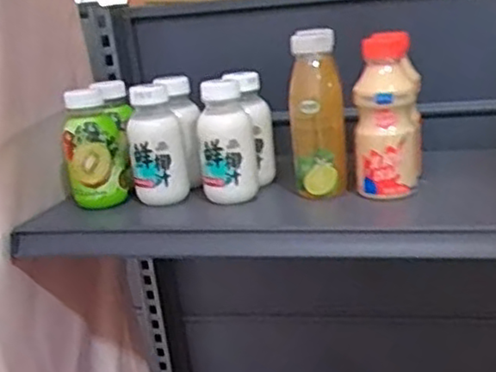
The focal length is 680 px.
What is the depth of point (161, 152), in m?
0.70
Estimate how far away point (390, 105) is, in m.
0.68
